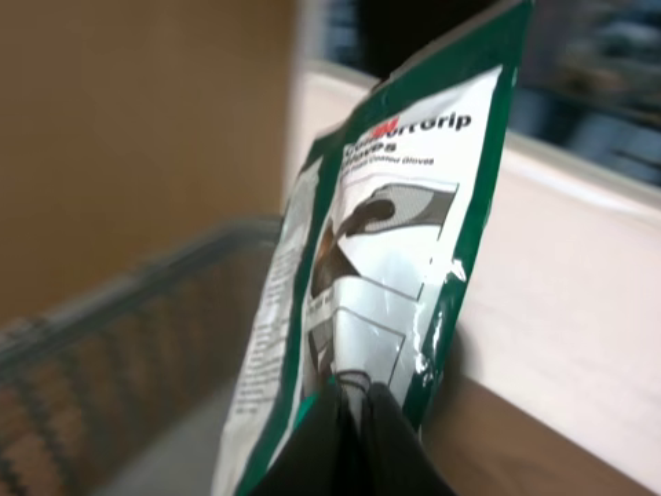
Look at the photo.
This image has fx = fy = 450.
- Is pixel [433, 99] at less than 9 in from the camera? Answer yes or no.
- Yes
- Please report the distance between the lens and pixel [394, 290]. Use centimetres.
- 11.1 cm
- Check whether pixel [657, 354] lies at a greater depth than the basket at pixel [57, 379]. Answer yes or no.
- Yes
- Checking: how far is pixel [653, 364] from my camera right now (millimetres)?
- 521 mm
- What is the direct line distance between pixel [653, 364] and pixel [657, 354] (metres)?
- 0.015 m
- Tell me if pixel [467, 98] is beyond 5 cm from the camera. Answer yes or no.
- Yes
